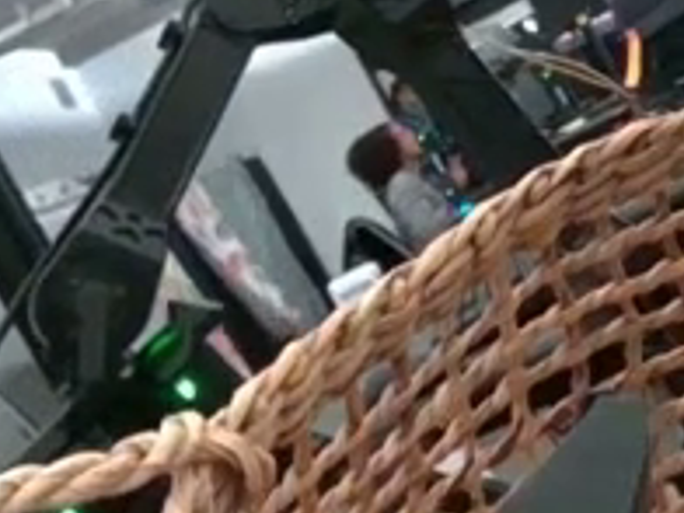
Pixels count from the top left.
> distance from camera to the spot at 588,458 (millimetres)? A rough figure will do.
86
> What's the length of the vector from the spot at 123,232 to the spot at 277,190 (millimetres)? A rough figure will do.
4807
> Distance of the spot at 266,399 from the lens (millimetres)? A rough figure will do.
347
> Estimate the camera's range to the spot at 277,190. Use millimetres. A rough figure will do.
5444
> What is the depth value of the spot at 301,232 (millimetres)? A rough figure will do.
5443
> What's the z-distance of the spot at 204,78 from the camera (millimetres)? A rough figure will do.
680
